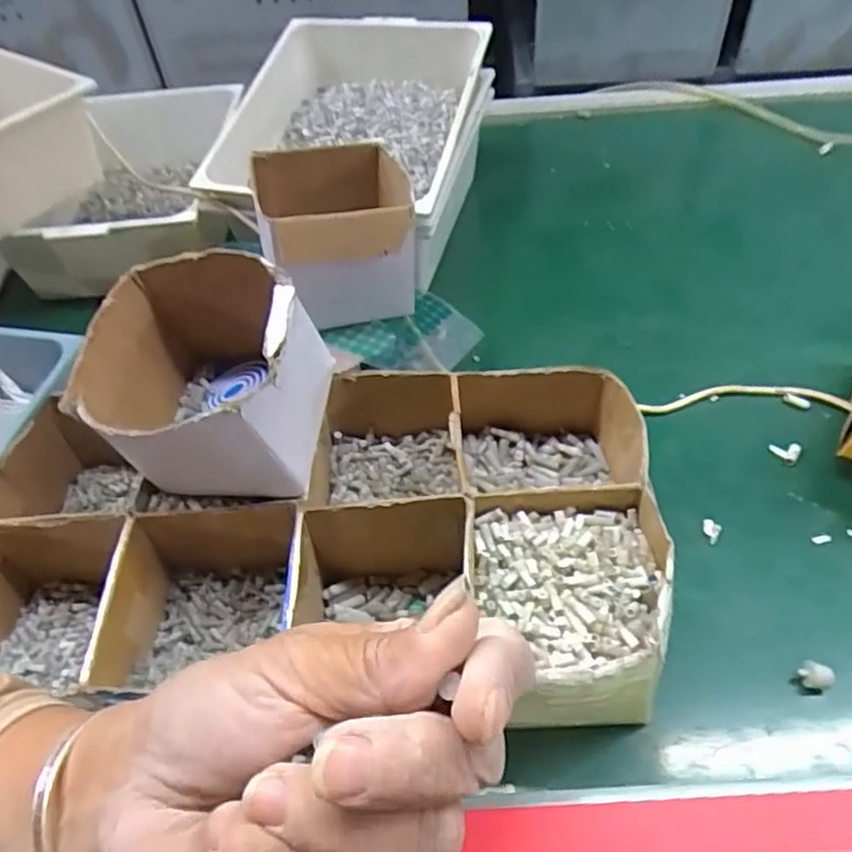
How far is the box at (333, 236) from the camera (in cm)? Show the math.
Edges: (330, 145), (330, 329)
Actual span ≈ 18.2 cm
Span in the image = 329 - 145 = 184 px
Focal length ≈ 670 px
Depth = focal length × actual span / span in the image = 670 × 18.2 / 184 = 66.3 cm
